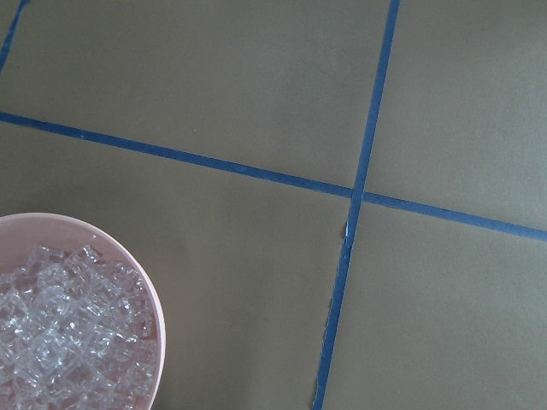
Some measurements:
[request] At what distance from the camera does the point at (x=450, y=143) appear?
[reply] Looks like 0.413 m.
[request] How far apart, point to point, are the point at (x=86, y=41) and the point at (x=235, y=331)?
[reply] 0.348 m
[request] Quick one: depth of the point at (x=86, y=41)?
[reply] It's roughly 0.431 m from the lens.
